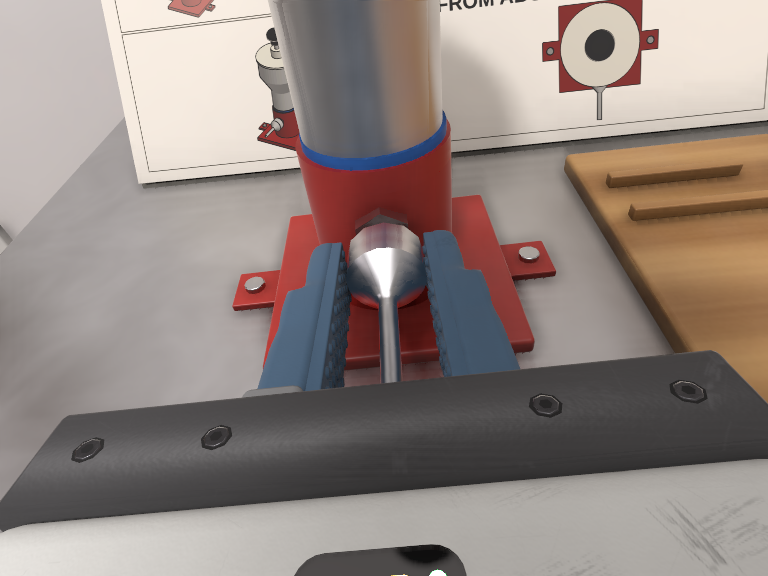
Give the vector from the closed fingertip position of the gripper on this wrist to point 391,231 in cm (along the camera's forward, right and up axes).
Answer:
(-1.0, 0.2, 1.0)

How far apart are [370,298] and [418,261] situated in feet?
0.064

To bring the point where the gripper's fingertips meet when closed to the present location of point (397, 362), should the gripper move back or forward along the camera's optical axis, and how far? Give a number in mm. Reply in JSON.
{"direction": "back", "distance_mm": 37}

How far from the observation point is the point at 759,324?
172mm

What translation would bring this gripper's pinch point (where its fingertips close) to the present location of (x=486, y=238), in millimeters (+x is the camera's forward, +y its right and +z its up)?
(69, 51, 16)

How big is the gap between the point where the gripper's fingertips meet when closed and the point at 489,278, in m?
0.067

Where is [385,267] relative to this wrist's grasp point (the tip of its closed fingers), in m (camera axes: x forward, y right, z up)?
(-0.018, 0.000, -0.003)

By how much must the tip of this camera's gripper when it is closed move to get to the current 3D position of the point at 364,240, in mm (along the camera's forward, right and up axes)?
(-11, -7, 7)

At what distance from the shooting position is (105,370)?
0.677ft

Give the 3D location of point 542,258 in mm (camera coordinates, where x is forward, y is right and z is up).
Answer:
(223, 76, 14)

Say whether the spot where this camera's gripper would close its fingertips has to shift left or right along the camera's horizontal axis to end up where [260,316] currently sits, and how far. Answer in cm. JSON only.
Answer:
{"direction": "left", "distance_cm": 5.9}

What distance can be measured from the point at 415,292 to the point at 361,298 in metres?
0.018

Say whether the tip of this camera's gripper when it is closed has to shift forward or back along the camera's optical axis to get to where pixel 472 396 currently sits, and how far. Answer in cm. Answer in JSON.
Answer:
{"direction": "back", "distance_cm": 9.1}

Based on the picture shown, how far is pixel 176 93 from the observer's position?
308 mm

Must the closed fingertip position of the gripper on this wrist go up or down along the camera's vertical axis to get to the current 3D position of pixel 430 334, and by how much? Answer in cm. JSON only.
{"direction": "down", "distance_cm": 2.8}

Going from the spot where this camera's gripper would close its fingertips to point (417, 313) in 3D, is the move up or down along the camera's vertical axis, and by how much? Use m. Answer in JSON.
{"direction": "down", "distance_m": 0.020}

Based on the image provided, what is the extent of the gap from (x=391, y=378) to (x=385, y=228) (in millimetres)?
54

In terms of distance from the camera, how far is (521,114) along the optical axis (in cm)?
30.0

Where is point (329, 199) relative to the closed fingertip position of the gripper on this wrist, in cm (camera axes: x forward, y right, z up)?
(0.8, -2.1, 2.3)

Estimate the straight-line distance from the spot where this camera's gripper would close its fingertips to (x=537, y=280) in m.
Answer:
0.090
